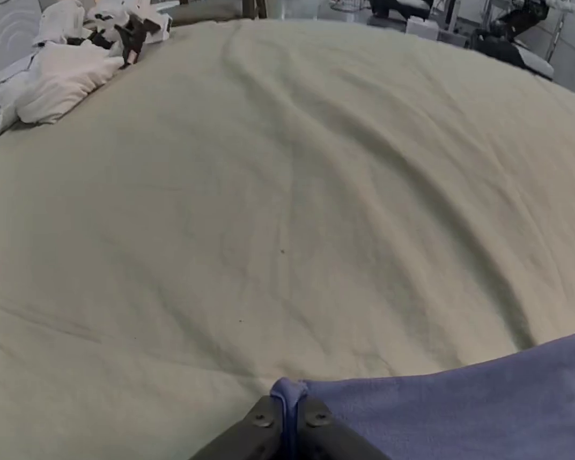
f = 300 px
How far does the camera sit from point <497, 101>? approximately 38.3 cm
How far does the camera sit from point <356, 86>? approximately 35.3 cm
How far does the camera sit from point <334, 438>? approximately 7.1 cm
How far does the camera sit from point <211, 354>? approximately 14.3 cm
How far does the camera sit from point <241, 220>? approximately 20.2 cm
